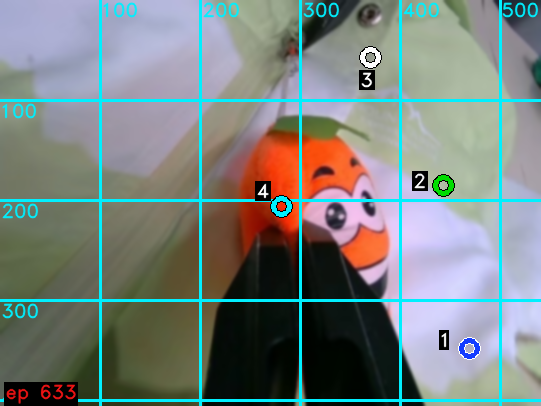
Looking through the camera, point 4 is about 93 mm away.
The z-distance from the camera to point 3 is 191 mm.
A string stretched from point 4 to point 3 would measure 141 mm.
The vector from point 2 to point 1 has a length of 86 mm.
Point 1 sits 153 mm from the camera.
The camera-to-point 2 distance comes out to 191 mm.
